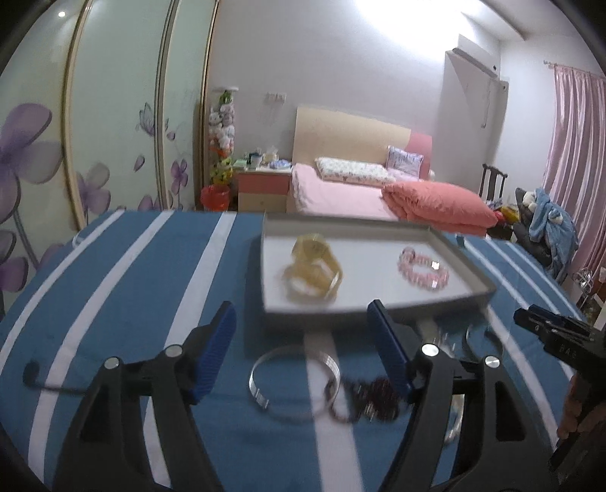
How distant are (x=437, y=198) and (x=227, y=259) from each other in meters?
1.267

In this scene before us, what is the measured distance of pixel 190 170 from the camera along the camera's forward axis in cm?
179.1

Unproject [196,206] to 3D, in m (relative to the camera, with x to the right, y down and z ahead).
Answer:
(-1.011, -0.393, 2.047)

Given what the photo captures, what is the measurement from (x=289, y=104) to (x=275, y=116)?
17.8 cm

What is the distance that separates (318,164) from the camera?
1979 mm

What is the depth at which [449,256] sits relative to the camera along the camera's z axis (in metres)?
0.362

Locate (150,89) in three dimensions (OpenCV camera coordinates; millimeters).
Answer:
(-876, -905, 890)

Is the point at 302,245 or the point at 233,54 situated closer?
the point at 302,245

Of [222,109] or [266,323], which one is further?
[222,109]

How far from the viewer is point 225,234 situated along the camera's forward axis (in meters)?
0.359

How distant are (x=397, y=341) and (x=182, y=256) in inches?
11.80

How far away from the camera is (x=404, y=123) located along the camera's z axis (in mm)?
2036

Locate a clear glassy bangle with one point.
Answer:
[294, 382]

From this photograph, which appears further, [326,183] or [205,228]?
[326,183]

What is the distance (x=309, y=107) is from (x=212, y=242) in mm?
2050

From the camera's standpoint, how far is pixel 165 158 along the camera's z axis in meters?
1.241

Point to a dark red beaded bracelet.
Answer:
(373, 401)

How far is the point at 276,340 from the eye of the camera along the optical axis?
205 mm

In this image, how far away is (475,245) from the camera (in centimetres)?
45.5
